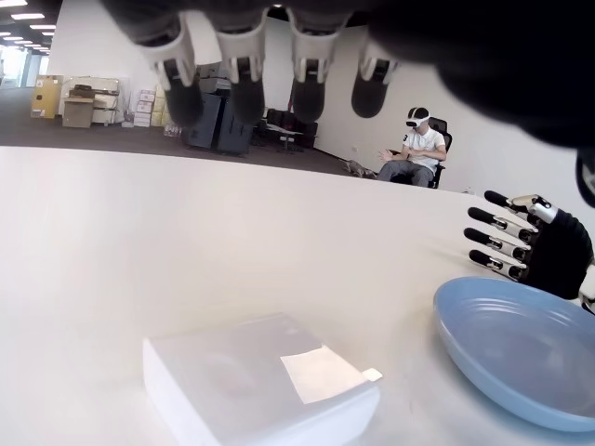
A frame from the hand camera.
The additional distance from the camera to the spot at [504, 228], beyond the spot at [535, 312], is 10 cm.
The distance of the spot at [297, 374] from the spot at [522, 400] is about 10 cm.
Measured from the camera, the spot at [186, 380] is 10 cm away.
From the camera's viewpoint, the closer of the spot at [581, 327] and the spot at [297, 374] is the spot at [297, 374].
